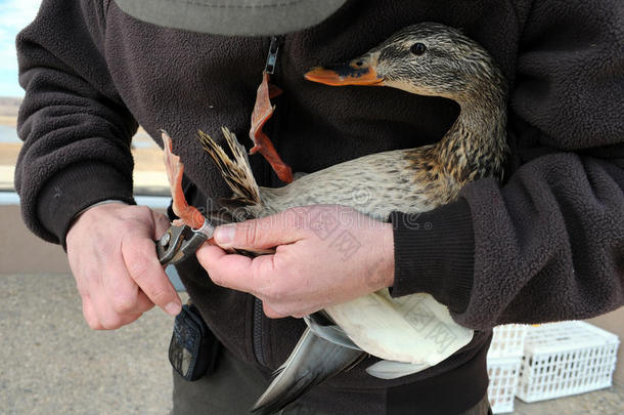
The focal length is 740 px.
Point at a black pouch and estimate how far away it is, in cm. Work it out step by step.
Position in the image: (192, 345)
Opposite edges: (187, 304), (196, 379)
Size in pixels = sqrt((196 - 187)^2 + (379 - 304)^2) = 76 px
Actual size ≈ 7.1 cm
Distance = focal length * actual size / size in pixels = 740 * 7.1 / 76 = 69.1 cm
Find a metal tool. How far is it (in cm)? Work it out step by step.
Position in the image: (182, 242)
Opposite edges: (158, 255), (214, 226)
Size in pixels = sqrt((214 - 158)^2 + (255 - 226)^2) = 63 px
Actual size ≈ 4.7 cm
Distance = focal length * actual size / size in pixels = 740 * 4.7 / 63 = 55.2 cm
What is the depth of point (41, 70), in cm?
68.1
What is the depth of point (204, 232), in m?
0.546
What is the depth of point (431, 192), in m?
0.590
